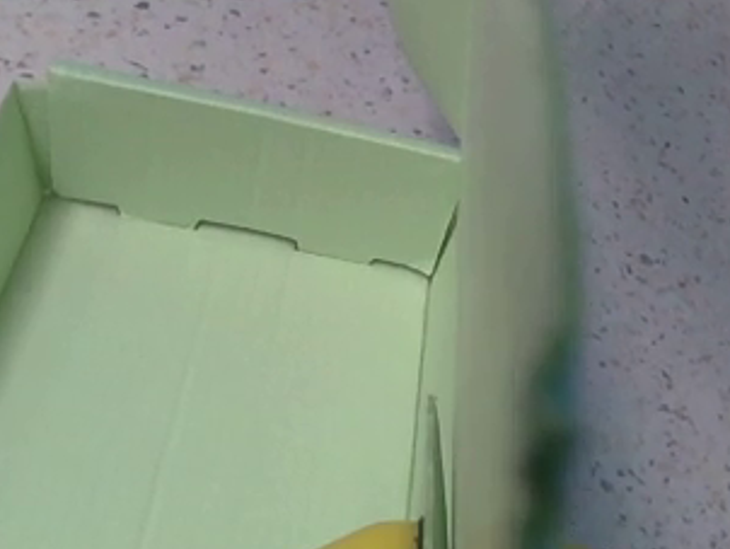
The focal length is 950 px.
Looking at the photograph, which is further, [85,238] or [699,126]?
[699,126]

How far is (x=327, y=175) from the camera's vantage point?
0.743ft

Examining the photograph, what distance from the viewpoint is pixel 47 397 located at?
0.210 meters

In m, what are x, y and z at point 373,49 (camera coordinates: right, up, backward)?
(0.003, 0.075, -0.315)

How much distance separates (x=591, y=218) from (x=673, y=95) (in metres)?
0.089

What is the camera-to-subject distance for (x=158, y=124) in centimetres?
21.8

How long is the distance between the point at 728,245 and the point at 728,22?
0.136 m

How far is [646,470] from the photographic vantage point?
26.3 cm

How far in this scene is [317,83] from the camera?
0.297 metres

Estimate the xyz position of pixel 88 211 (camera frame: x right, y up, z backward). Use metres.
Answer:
(-0.067, 0.016, -0.238)

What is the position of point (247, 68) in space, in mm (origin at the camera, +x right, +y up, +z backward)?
(-35, 63, -289)

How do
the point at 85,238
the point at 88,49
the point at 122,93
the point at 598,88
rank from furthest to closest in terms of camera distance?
the point at 598,88
the point at 88,49
the point at 85,238
the point at 122,93

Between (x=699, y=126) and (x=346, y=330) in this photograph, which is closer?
(x=346, y=330)

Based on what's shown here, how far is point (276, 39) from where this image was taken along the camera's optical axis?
299 mm

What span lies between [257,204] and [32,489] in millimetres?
82

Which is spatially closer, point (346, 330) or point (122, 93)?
point (122, 93)

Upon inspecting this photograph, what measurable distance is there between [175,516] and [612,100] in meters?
0.227

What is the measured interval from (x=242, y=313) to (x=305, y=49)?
4.21 inches

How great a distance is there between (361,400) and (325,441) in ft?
0.047

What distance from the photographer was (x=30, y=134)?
221mm

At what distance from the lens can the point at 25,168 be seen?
0.224 meters

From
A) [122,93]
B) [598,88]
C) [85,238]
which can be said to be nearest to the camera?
[122,93]

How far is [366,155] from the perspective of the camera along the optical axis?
220 millimetres
